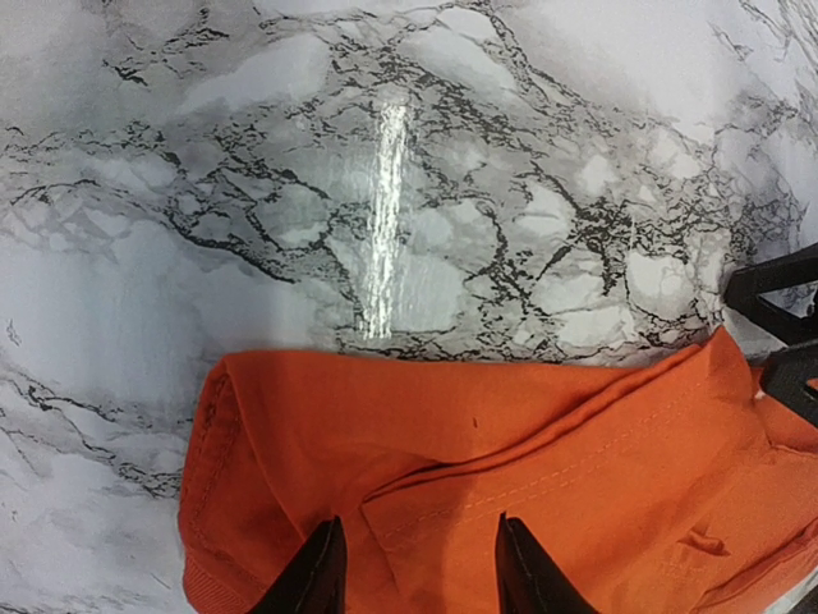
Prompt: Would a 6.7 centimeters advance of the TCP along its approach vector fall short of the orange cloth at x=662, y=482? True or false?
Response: false

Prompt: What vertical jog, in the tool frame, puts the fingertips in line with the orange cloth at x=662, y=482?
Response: 3.3 centimeters down

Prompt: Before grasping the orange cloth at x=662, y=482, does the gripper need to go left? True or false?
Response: false

